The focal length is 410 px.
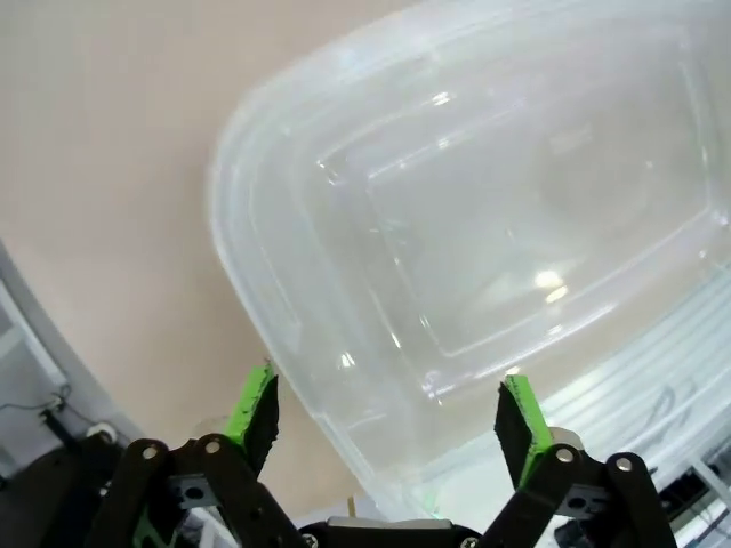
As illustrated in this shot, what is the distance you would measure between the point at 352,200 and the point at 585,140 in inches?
5.35

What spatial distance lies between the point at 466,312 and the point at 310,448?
13.3 centimetres

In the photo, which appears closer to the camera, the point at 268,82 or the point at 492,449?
the point at 268,82

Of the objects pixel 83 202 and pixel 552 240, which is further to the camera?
pixel 552 240

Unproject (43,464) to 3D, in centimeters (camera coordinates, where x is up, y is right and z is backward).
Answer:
(-63.8, -111.5, -101.6)

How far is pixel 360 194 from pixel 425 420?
0.488 feet

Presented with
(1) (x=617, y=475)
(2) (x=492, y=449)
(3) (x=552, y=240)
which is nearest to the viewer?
(1) (x=617, y=475)

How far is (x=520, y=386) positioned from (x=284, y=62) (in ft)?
0.559

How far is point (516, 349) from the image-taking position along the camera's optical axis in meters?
0.243

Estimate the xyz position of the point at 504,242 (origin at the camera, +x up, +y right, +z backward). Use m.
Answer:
(0.020, 0.076, -0.217)

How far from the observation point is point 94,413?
3.780 ft

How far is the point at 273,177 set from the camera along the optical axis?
19.3 centimetres

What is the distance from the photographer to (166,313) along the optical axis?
211 millimetres

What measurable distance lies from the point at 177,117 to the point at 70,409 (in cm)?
144.6

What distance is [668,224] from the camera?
0.226 m

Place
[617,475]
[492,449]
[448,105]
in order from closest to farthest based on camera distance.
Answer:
[617,475], [448,105], [492,449]

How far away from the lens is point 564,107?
19.4 centimetres

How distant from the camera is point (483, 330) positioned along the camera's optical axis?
0.235 metres

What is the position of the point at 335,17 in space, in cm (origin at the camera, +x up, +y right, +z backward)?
(12.4, -1.4, -16.9)

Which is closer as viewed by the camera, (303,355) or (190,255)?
(190,255)

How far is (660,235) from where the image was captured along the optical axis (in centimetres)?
22.8

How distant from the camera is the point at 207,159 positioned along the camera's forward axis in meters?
0.186

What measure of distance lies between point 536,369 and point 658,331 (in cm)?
11.0
